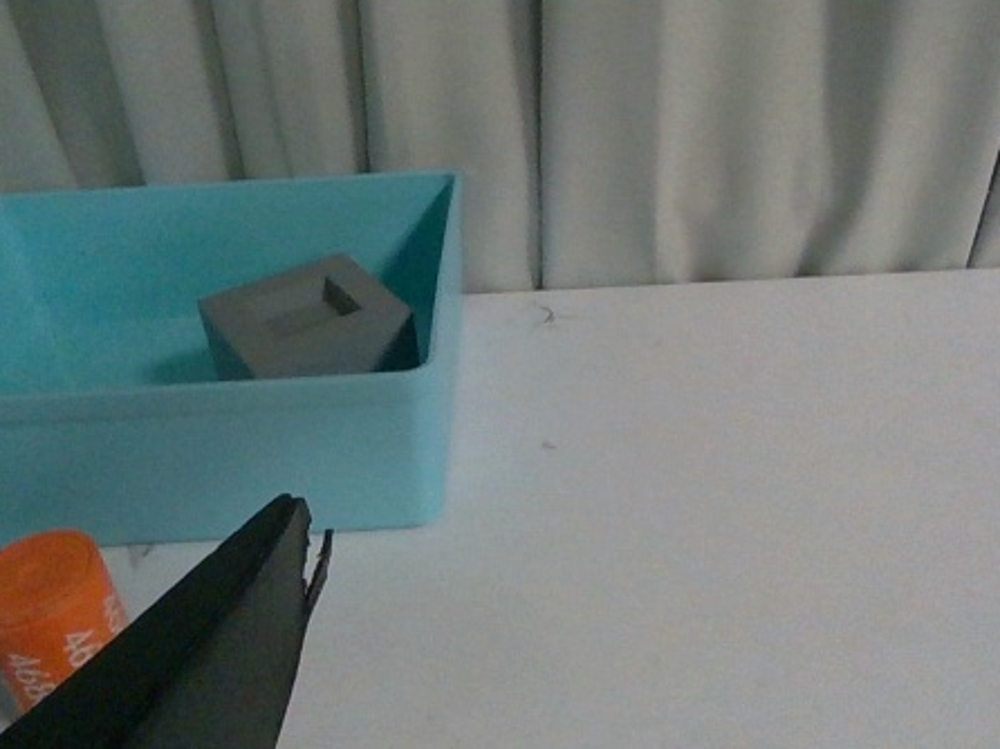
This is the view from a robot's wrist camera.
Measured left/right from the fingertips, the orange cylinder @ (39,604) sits 19.9 centimeters to the left.
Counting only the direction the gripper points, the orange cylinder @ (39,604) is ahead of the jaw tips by 14.7 centimeters.
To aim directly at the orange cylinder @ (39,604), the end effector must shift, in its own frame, down.
